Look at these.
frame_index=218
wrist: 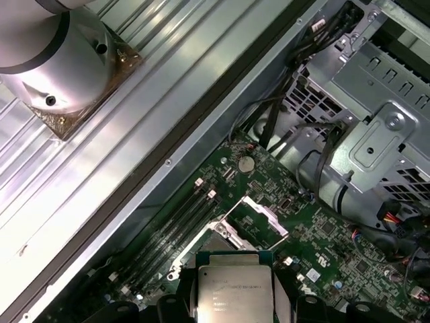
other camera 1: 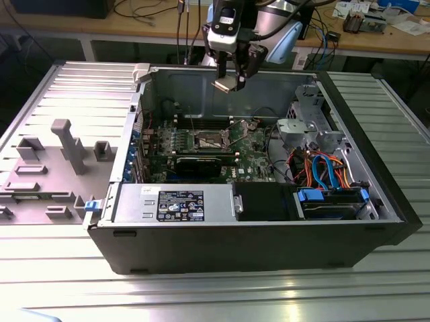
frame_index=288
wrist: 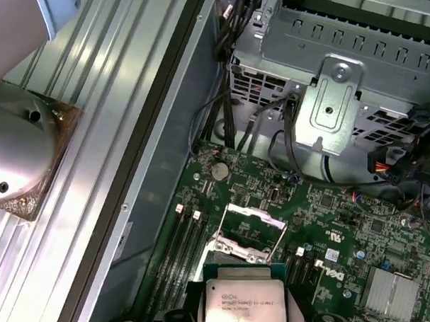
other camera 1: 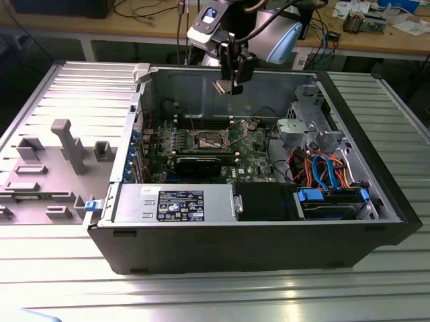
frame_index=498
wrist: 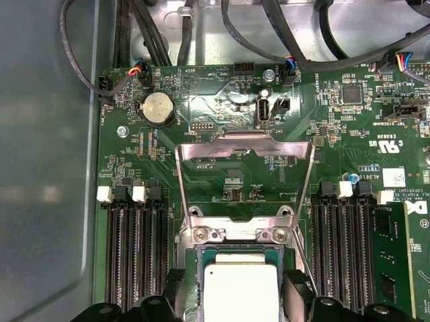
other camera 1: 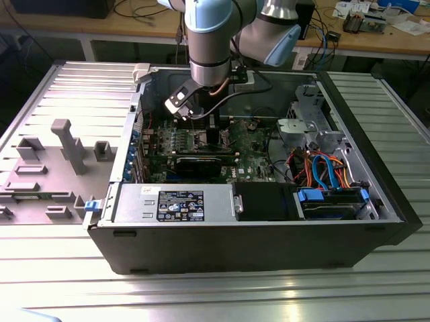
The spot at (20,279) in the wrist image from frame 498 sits 0.110m from the camera.
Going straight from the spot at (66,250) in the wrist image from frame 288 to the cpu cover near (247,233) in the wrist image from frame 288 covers 0.230m.
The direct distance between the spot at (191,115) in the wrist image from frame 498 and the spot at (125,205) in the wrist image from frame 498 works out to 0.069m.
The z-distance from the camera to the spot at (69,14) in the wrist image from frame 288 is 0.241m.
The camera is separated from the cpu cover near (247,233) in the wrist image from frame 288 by 0.313m.
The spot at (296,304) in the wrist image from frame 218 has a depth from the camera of 0.106m.
